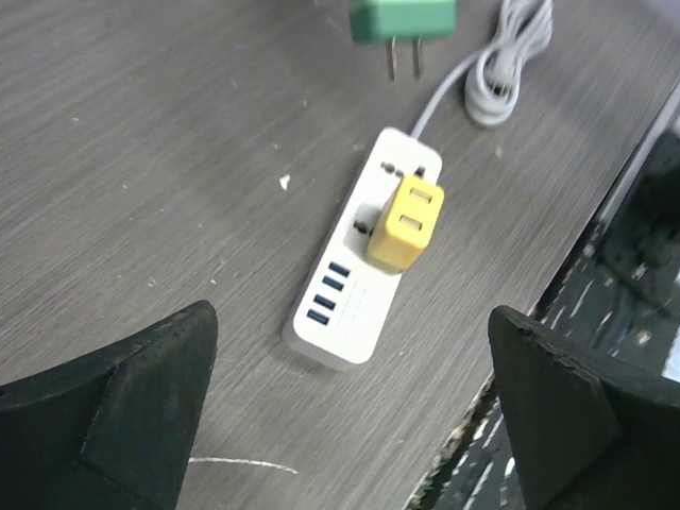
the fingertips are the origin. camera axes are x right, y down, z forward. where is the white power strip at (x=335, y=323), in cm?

(-1.1, 1.8, 10.5)

